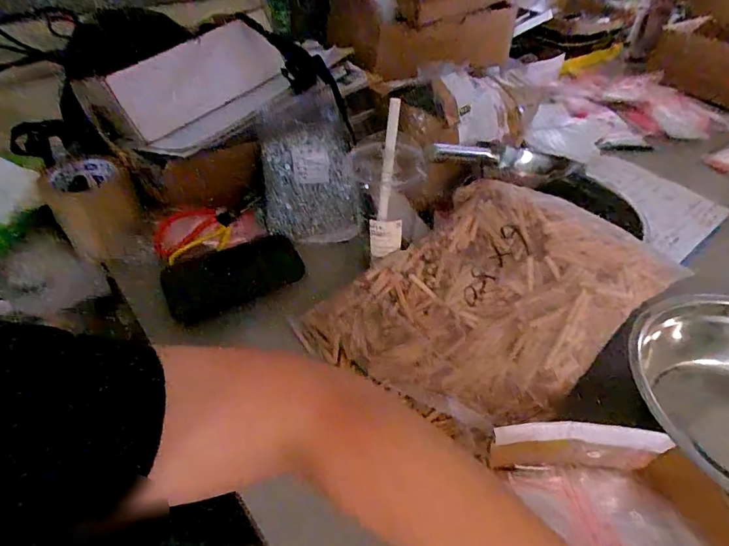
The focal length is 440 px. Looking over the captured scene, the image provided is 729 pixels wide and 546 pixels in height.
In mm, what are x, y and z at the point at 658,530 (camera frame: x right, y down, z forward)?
(240, 210, 356)

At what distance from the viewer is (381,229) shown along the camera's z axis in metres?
0.518

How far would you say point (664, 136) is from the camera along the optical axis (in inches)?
33.91

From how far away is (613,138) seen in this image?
0.868 m

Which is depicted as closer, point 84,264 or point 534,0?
point 84,264

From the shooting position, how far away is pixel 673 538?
352mm

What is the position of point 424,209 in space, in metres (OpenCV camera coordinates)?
(0.081, -0.085, 0.588)

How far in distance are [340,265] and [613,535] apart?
437 millimetres

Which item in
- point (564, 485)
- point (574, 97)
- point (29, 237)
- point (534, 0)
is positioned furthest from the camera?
point (534, 0)

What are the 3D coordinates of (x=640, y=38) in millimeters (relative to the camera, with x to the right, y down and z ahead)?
(739, -627, 1167)

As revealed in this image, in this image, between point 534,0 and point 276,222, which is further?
point 534,0

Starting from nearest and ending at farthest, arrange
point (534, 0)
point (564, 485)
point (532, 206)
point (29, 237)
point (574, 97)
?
1. point (564, 485)
2. point (532, 206)
3. point (29, 237)
4. point (574, 97)
5. point (534, 0)

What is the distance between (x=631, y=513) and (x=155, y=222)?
23.91 inches

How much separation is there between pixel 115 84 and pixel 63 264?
0.754 feet

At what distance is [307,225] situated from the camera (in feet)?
1.995

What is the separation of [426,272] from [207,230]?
0.305 metres

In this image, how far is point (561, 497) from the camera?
1.201 ft

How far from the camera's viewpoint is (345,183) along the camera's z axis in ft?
1.906

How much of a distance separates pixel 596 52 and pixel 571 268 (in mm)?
992

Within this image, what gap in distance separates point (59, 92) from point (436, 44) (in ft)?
1.943

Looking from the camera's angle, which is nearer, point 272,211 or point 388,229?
point 388,229

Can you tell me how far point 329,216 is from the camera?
1.990 feet

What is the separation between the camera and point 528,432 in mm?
362
